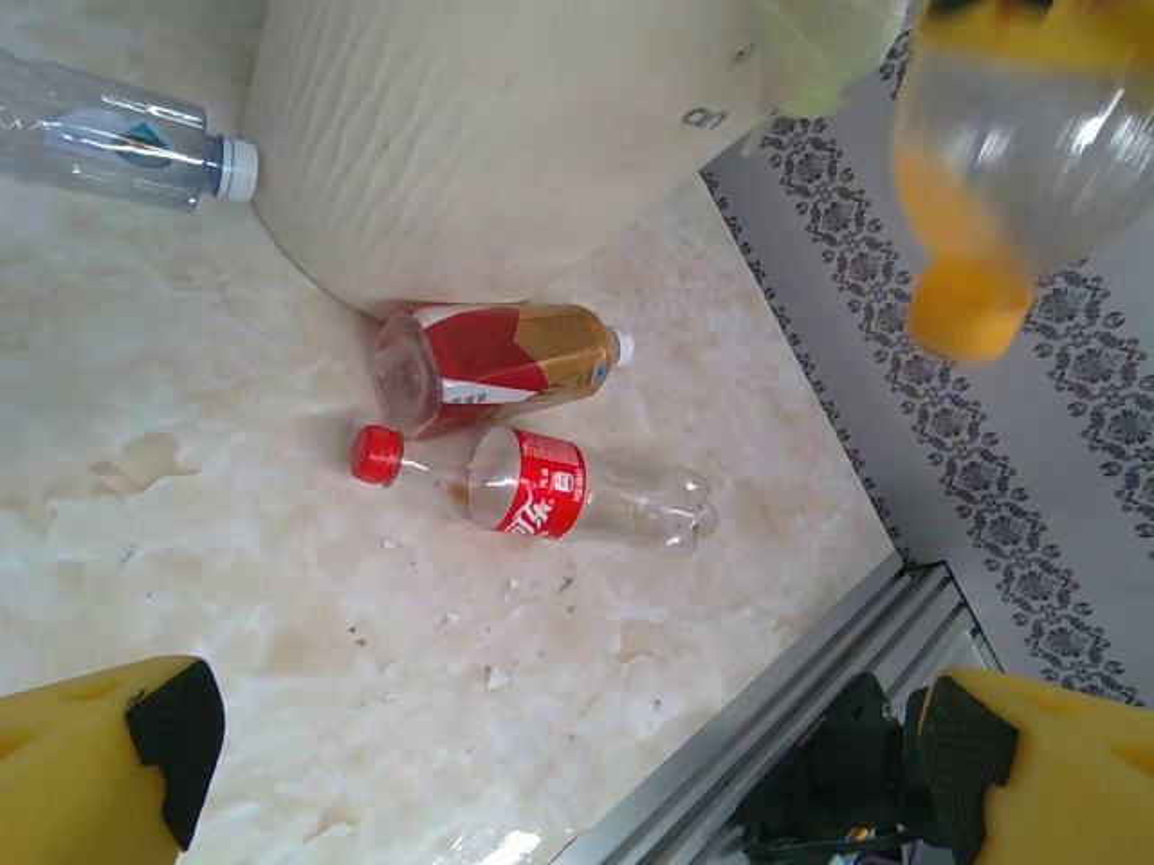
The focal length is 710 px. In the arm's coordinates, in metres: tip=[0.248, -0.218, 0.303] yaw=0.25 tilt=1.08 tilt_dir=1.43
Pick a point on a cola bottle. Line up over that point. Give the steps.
Cola bottle: at (541, 491)
Where the gripper would land: (172, 779)
Offset right in the picture: about 0.141 m
Offset up in the picture: about 0.150 m
Picture right, in the arm's axes = (cos(yaw), sin(yaw)) = (cos(0.25), sin(0.25)) = (0.969, 0.247)
Picture up, in the arm's axes = (-sin(yaw), cos(yaw)) = (-0.247, 0.969)
Move = offset right * picture right + offset up * picture up = 0.141 * (0.969, 0.247) + 0.150 * (-0.247, 0.969) = (0.100, 0.180) m
New position = tip + move = (0.248, -0.218) + (0.100, 0.180) = (0.348, -0.038) m
Distance to move = sqrt(0.100^2 + 0.180^2) = 0.206 m
Lined up before the move (within 0.02 m)? 0.206 >= 0.02, so no
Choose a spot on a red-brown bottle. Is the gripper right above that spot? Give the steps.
Red-brown bottle: at (496, 355)
Where the gripper would land: (172, 779)
Offset right in the picture: about 0.102 m
Offset up in the picture: about 0.221 m
Picture right, in the arm's axes = (cos(yaw), sin(yaw)) = (cos(0.25), sin(0.25)) = (0.969, 0.247)
Picture up, in the arm's axes = (-sin(yaw), cos(yaw)) = (-0.247, 0.969)
Move = offset right * picture right + offset up * picture up = 0.102 * (0.969, 0.247) + 0.221 * (-0.247, 0.969) = (0.044, 0.239) m
New position = tip + move = (0.248, -0.218) + (0.044, 0.239) = (0.292, 0.021) m
Distance to move = sqrt(0.044^2 + 0.239^2) = 0.243 m
Lined up (within 0.02 m)? 0.243 >= 0.02, so no
